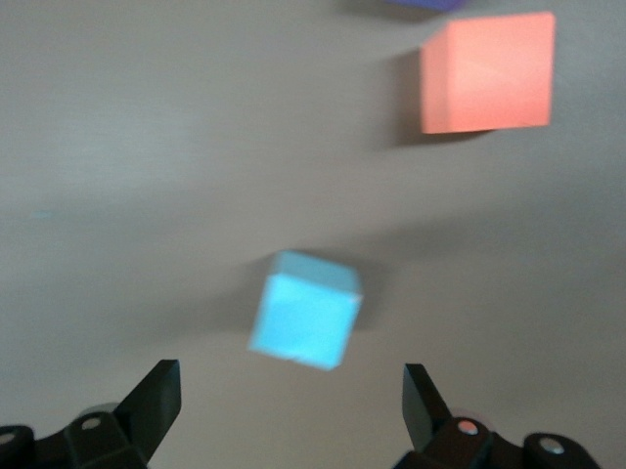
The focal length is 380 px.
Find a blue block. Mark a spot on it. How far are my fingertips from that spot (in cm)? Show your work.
Where the fingertips would meet: at (292, 381), depth ~ 16.4 cm
Blue block: at (311, 293), depth ~ 26.3 cm
Ahead = object depth - fingertip depth = 26.3 - 16.4 = 9.9 cm
Right of the fingertips ~ 0.7 cm
Down from the fingertips ~ -2.4 cm
Straight-line distance = sqrt(ahead**2 + right**2 + down**2) = sqrt(9.9**2 + 0.7**2 + (-2.4)**2) = 10.2 cm
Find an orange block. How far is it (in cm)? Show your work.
Pixel: (485, 67)
Edge pixels: (421, 78), (552, 68)
Size in the image = sqrt((552 - 421)**2 + (78 - 68)**2) = 131 px
True size ~ 8.5 cm
Distance = focal length * true size / size in the image = 380 * 8.5 / 131 = 24.7 cm
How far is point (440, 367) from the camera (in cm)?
34.4
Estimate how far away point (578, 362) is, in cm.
34.2
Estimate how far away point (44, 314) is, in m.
0.33
